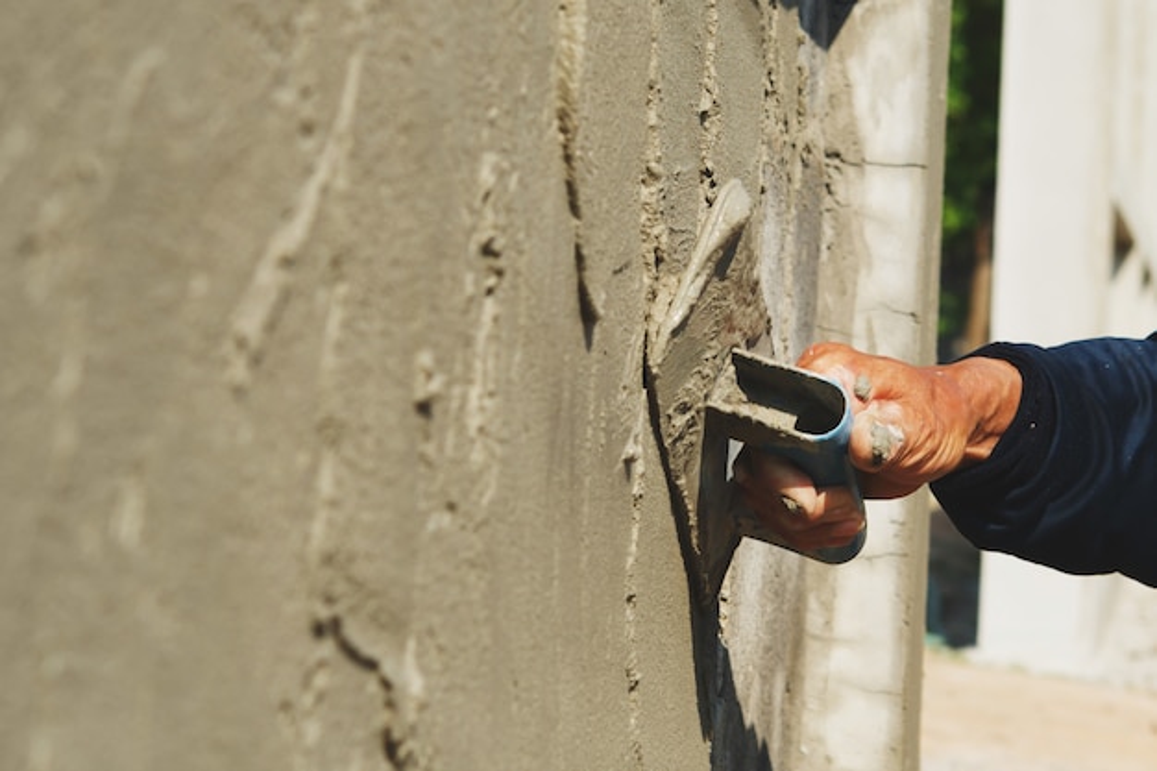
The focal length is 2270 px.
[request] For a 20cm opening, is the trowel narrow enough?
[reply] Yes
[request] Length of the plastic trowel handle near <786, 433>? Tell me briefly.
[reply] Estimated 12.2cm.
[request] distance from camera to the plastic trowel handle near <786, 433>? Answer in a sentence.
[reply] The plastic trowel handle near <786, 433> sits about 117.3cm away.
